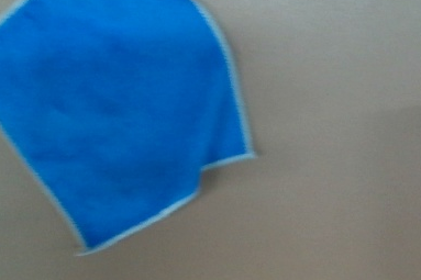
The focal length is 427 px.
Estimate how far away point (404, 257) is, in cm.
45.5
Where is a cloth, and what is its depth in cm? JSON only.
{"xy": [111, 110], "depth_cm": 41.0}
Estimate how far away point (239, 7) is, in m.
0.377
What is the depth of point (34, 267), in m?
0.471
